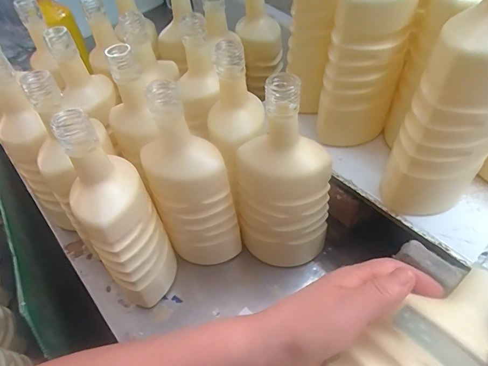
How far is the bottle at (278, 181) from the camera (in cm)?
38.5
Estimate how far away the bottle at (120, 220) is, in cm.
36.1
